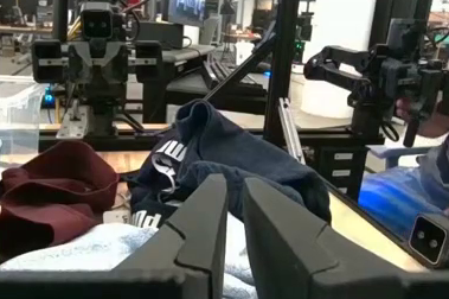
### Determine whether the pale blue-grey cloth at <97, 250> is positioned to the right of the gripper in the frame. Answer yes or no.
no

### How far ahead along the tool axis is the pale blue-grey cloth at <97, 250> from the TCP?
approx. 7.3 in

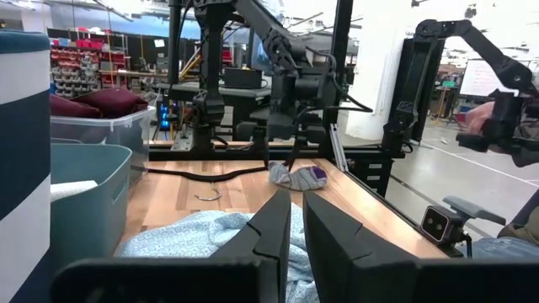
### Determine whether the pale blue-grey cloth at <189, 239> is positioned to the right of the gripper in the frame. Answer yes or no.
no

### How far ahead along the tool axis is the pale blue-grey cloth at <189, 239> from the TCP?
approx. 6.5 in

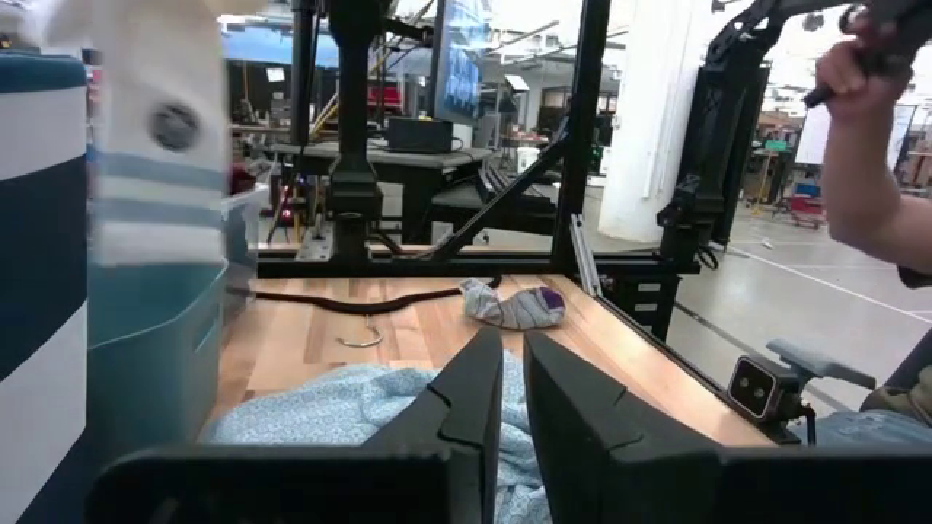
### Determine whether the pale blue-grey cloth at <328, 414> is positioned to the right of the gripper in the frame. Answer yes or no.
no

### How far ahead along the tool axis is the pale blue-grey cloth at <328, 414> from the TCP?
approx. 6.5 in

